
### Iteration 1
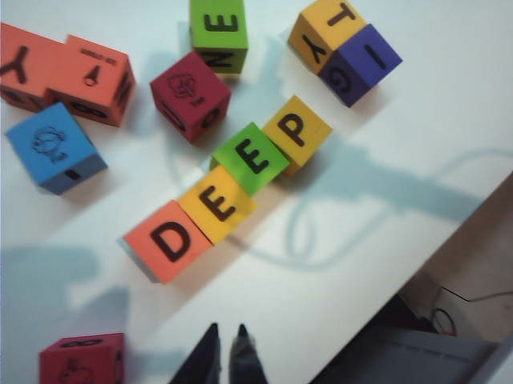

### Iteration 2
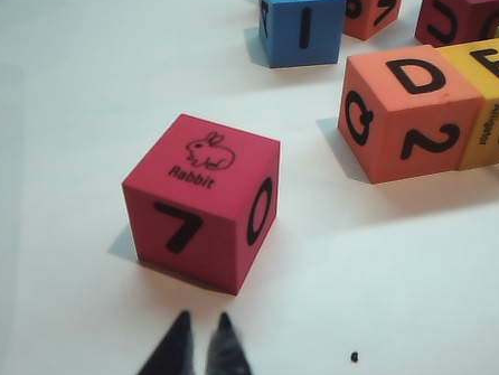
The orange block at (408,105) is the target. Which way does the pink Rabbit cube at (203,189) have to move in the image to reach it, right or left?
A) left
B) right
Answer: B)
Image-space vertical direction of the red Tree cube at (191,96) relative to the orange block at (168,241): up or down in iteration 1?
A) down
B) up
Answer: B)
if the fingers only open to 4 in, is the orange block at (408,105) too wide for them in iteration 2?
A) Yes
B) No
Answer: B)
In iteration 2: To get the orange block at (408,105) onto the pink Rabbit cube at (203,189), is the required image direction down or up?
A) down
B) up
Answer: A)
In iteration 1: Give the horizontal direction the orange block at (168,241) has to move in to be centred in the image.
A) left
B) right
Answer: B)
